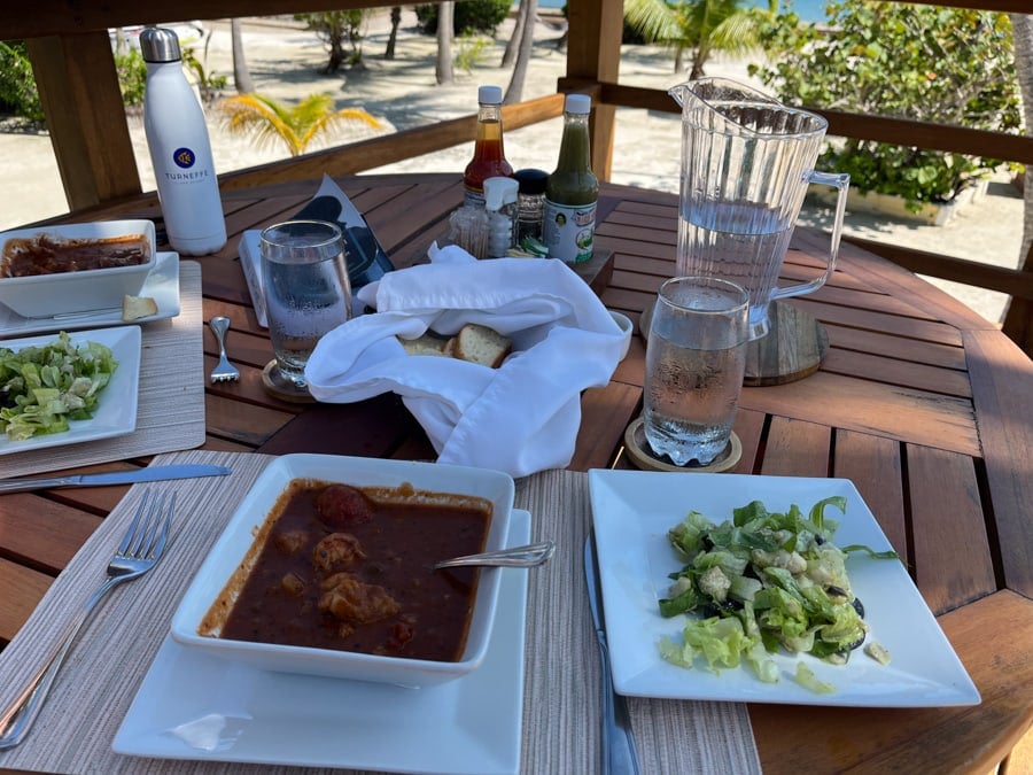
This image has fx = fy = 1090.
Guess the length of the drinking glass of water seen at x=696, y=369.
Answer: I'd say 14.1 centimeters.
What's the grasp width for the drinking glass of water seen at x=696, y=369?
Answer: Best guess: 7.0 centimeters.
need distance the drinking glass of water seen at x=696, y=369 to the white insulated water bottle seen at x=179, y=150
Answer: That's roughly 60.7 centimeters.
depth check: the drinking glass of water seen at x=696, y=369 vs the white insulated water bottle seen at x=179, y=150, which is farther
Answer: The farther one is the white insulated water bottle.
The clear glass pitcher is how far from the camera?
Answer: That's 97.4 centimeters.
